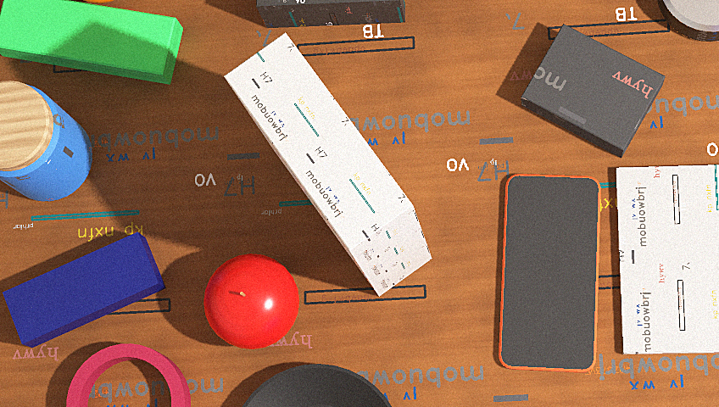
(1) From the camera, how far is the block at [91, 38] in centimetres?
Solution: ~131 centimetres
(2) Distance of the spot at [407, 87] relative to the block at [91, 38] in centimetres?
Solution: ~27 centimetres
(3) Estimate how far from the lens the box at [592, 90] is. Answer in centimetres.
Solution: ~126 centimetres
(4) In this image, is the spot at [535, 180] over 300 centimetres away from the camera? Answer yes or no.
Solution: No
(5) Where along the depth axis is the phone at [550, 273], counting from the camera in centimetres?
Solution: ~125 centimetres
